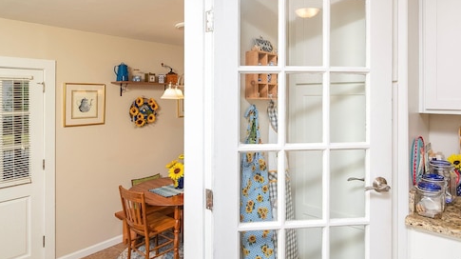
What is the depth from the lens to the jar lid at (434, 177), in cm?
144.9
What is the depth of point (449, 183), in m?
1.65
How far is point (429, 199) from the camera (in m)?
1.40
